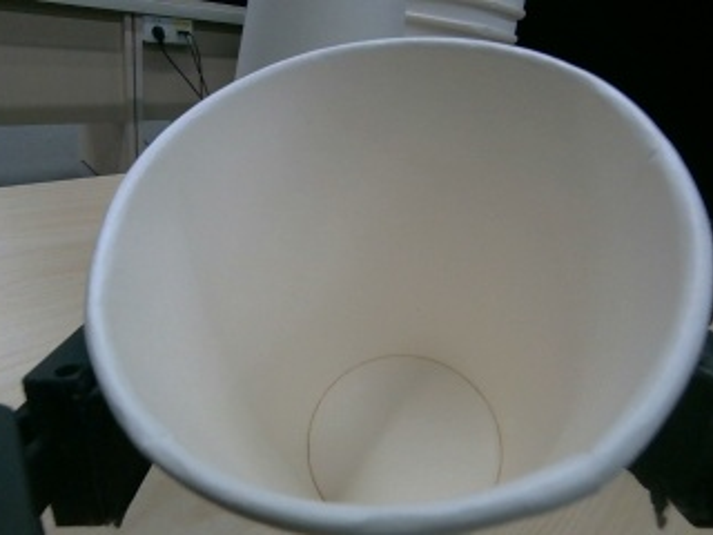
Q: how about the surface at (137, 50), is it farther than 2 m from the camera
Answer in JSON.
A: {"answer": false}
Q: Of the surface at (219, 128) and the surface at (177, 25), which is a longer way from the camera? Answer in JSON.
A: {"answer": "surface at (177, 25)"}
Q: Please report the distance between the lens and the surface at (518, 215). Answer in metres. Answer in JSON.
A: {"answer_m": 0.093}
